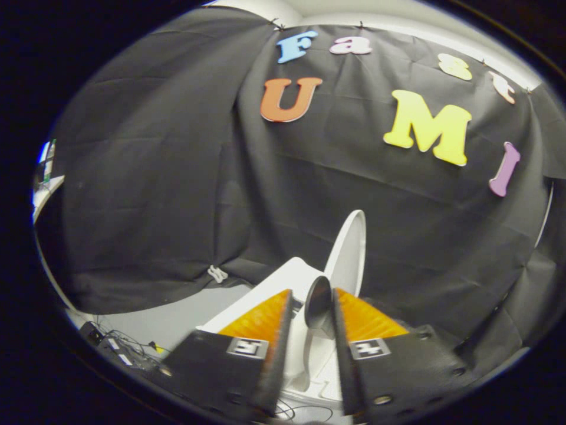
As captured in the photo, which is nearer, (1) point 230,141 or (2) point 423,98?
(2) point 423,98

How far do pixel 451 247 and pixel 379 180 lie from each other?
558mm

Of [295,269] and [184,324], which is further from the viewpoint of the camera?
[184,324]

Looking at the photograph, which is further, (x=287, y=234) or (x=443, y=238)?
(x=287, y=234)

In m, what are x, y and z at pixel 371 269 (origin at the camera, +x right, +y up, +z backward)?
(0.479, -0.367, -0.930)

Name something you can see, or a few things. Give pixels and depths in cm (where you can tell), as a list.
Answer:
- black cloth wall (171, 195): 97.0 cm
- white toilet (287, 277): 44.9 cm
- small black box (117, 348)

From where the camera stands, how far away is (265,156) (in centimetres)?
107.6

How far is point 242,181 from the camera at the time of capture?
1.240 meters

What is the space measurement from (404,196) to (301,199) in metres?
0.542

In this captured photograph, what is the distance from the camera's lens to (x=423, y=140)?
2.001 feet

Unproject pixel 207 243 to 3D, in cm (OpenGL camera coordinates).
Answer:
(-58.8, -26.5, -136.7)

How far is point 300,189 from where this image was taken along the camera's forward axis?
3.386 ft

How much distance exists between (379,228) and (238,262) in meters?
1.180

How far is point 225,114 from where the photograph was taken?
38.32 inches

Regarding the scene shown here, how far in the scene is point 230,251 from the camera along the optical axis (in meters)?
1.473

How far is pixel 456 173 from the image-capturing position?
0.564m

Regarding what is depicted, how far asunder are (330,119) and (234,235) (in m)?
1.094

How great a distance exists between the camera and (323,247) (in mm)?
1055
